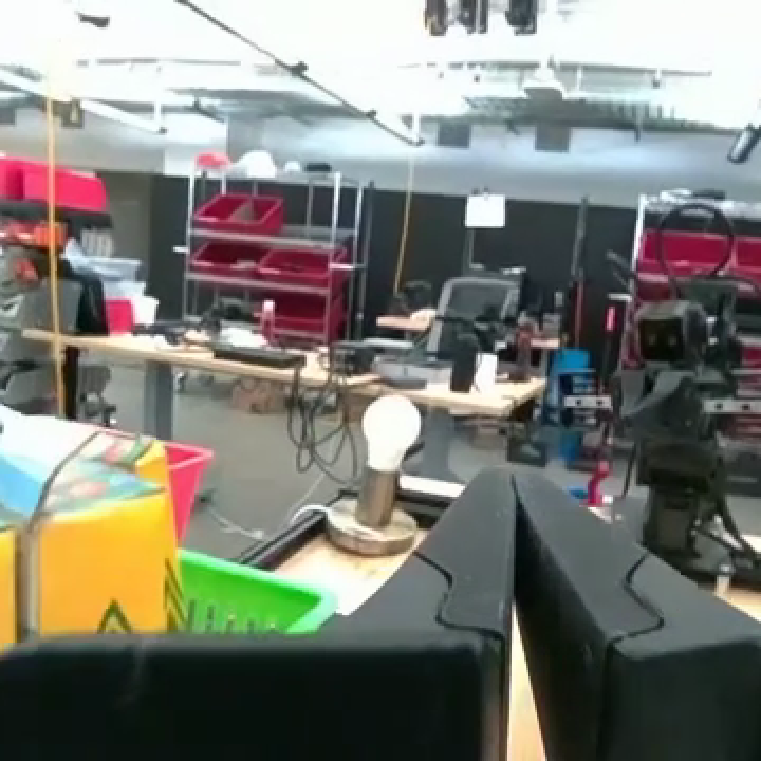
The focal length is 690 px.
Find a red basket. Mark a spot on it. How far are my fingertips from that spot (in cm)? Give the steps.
Where the fingertips would meet: pixel (513, 506), depth ≈ 11.0 cm
Red basket: pixel (235, 212), depth ≈ 515.5 cm
Ahead = object depth - fingertip depth = 515.5 - 11.0 = 504.5 cm
Right of the fingertips ≈ -162.3 cm
Down from the fingertips ≈ -133.6 cm
Straight-line distance = √(ahead² + right² + down²) = √(504.5² + (-162.3)² + (-133.6)²) = 546.5 cm
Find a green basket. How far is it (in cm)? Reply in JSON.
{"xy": [244, 601], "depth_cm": 19.9}
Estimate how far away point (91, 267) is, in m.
2.537
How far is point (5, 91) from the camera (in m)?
5.034
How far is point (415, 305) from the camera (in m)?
4.961
